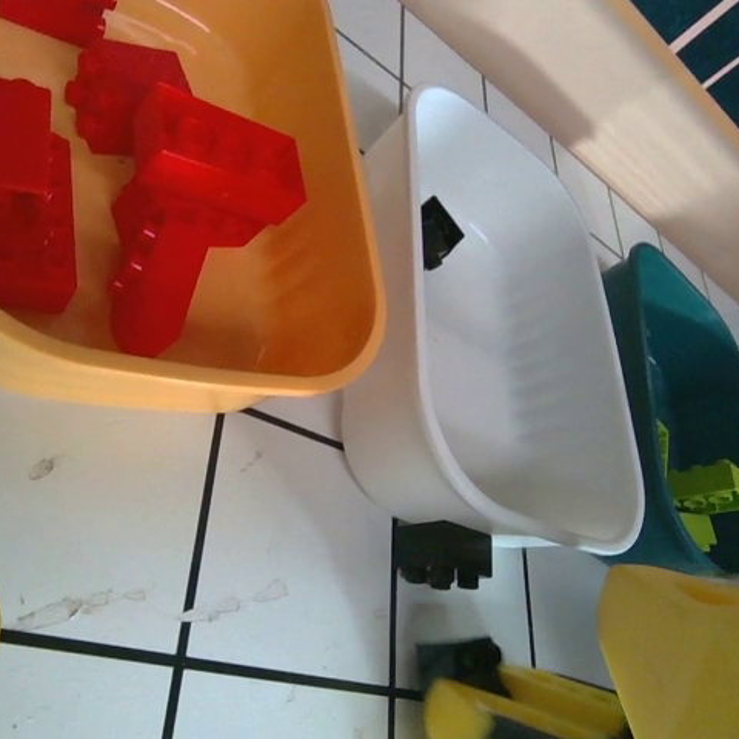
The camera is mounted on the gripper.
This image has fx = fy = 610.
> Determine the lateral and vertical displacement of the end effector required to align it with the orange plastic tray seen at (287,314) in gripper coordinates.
0.2 cm to the left; 2.5 cm down
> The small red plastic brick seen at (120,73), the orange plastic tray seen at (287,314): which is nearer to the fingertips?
The orange plastic tray
